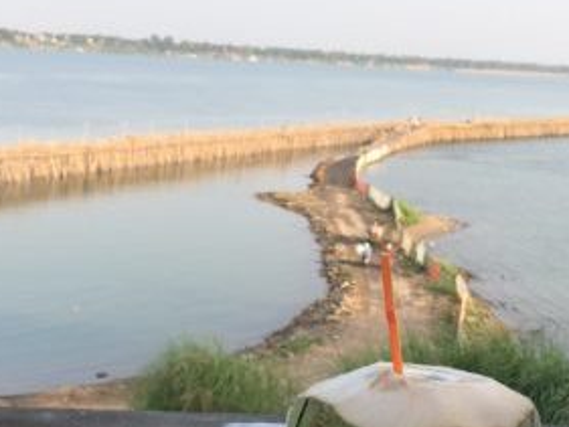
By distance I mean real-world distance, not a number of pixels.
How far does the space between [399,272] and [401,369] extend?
25.1 meters

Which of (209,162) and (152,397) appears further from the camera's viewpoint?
(209,162)

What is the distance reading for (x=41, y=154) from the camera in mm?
40741

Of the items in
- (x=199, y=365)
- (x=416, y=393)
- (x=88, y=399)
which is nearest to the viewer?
(x=416, y=393)

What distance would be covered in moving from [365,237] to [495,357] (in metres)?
25.3

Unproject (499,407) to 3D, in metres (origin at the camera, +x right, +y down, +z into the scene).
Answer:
(0.28, 0.25, 1.43)

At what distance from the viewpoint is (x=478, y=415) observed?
140 cm

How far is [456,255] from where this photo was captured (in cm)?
3017

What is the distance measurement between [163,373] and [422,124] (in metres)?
65.9

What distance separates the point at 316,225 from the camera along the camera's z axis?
34398mm

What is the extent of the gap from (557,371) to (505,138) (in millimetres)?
71272

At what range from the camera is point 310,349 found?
1850cm

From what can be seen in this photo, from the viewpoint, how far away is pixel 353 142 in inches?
2509

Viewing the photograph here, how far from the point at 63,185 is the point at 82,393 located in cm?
2546

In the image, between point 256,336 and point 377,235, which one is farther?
point 377,235

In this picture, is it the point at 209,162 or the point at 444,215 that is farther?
the point at 209,162

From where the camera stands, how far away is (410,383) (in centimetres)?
145

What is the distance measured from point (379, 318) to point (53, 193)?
19891mm

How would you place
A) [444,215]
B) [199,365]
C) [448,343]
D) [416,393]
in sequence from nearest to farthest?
[416,393]
[448,343]
[199,365]
[444,215]

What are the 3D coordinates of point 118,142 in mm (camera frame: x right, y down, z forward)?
(-6727, -2873, 45345)

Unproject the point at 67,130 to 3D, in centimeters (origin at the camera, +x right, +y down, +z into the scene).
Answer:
(-1316, -504, 6813)

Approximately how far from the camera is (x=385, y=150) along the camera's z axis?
59.4m

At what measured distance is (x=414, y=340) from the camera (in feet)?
23.6
